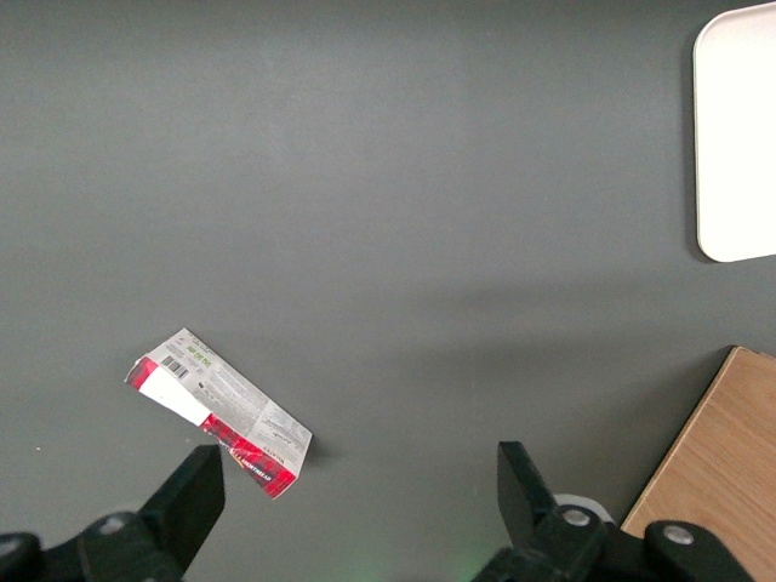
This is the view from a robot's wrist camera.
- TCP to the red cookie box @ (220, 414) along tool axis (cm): 33.6
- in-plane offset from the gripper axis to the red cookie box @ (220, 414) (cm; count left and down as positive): [17.5, 13.3]
